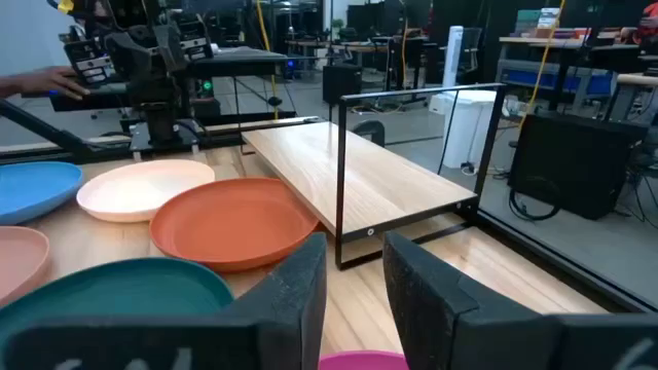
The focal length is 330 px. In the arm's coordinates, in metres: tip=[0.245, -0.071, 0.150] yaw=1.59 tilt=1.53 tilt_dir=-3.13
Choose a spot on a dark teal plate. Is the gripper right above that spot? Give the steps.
Dark teal plate: at (151, 287)
Where the gripper would land: below the picture
Error right in the picture ≈ -0.170 m
Error up in the picture ≈ 0.153 m
Picture right, in the arm's axes = (cos(yaw), sin(yaw)) = (cos(1.59), sin(1.59)) = (-0.019, 1.000)
Picture up, in the arm's axes = (-sin(yaw), cos(yaw)) = (-1.000, -0.019)
Move = error right × picture right + error up × picture up = -0.170 × (-0.019, 1.000) + 0.153 × (-1.000, -0.019) = (-0.150, -0.173) m
New position = tip + move = (0.245, -0.071) + (-0.150, -0.173) = (0.095, -0.244) m
Distance to move = √((-0.150)² + (-0.173)²) = 0.229 m
Lined up (within 0.02 m)? 0.229 ≥ 0.02, so no
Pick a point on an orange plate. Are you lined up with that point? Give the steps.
Orange plate: at (236, 222)
Where the gripper would land: below the picture
Error right in the picture ≈ -0.124 m
Error up in the picture ≈ 0.290 m
Picture right, in the arm's axes = (cos(yaw), sin(yaw)) = (cos(1.59), sin(1.59)) = (-0.019, 1.000)
Picture up, in the arm's axes = (-sin(yaw), cos(yaw)) = (-1.000, -0.019)
Move = error right × picture right + error up × picture up = -0.124 × (-0.019, 1.000) + 0.290 × (-1.000, -0.019) = (-0.288, -0.130) m
New position = tip + move = (0.245, -0.071) + (-0.288, -0.130) = (-0.043, -0.201) m
Distance to move = √((-0.288)² + (-0.130)²) = 0.316 m
Lined up (within 0.02 m)? 0.316 ≥ 0.02, so no
